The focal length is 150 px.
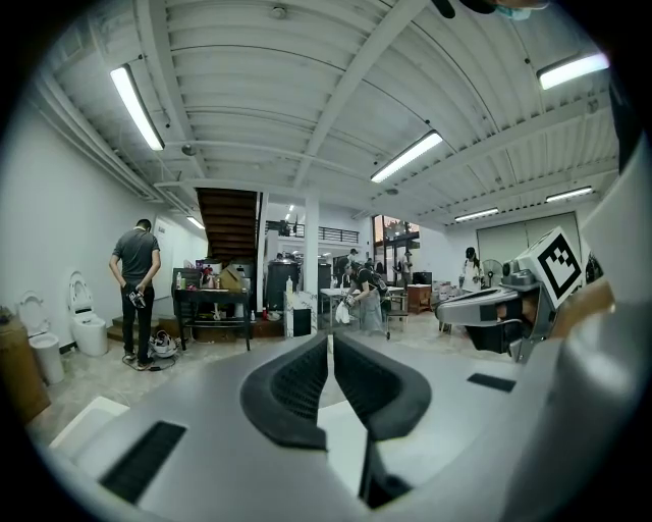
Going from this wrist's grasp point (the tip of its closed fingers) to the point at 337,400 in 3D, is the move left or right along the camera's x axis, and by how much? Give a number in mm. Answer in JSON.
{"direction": "right", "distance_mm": 97}

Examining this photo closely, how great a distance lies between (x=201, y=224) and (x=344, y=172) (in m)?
4.292

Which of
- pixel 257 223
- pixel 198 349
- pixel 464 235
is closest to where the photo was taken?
pixel 198 349

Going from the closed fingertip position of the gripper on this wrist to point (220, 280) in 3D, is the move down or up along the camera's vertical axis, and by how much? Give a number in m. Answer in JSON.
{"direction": "down", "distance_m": 0.275}

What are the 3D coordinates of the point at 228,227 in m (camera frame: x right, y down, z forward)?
(-2.299, -0.750, 3.239)

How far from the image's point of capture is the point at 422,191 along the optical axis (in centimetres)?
275.5

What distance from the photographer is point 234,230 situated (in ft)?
10.851

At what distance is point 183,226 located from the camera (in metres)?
3.615

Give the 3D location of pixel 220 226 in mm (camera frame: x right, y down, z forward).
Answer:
(-2480, -771, 3160)

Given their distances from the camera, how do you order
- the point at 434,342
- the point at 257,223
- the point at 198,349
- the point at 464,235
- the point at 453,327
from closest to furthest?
the point at 198,349 < the point at 434,342 < the point at 453,327 < the point at 257,223 < the point at 464,235

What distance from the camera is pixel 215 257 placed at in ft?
11.887

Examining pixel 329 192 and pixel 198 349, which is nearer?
pixel 198 349

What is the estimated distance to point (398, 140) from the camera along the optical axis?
157.5 cm

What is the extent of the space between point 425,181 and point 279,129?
2.369 meters

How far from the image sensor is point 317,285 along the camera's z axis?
2.689 metres

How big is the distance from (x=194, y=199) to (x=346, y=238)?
4751 mm

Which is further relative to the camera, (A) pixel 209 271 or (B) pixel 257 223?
(B) pixel 257 223

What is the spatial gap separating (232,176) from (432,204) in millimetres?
4268

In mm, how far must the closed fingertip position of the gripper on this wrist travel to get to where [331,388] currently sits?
1645

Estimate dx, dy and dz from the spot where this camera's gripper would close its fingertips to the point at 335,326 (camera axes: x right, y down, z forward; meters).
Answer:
(0.181, 1.259, 2.730)

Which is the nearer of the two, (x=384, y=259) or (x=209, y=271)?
(x=209, y=271)

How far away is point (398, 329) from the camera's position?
2662mm

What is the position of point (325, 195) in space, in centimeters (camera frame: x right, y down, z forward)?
(-0.9, -128.8, 293.1)

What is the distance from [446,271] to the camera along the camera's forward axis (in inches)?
182.74

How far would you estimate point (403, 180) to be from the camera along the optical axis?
250.3 cm

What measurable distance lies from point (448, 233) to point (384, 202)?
3.288 metres

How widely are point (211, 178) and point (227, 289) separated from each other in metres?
1.839
